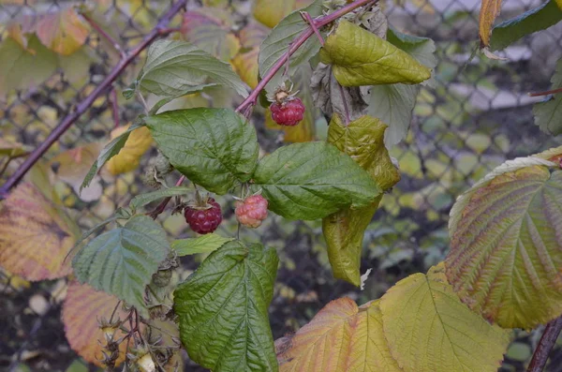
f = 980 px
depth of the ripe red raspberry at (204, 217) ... 490 mm
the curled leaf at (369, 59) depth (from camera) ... 501 mm
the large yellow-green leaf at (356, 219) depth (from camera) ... 533 mm
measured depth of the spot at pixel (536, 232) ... 473 mm
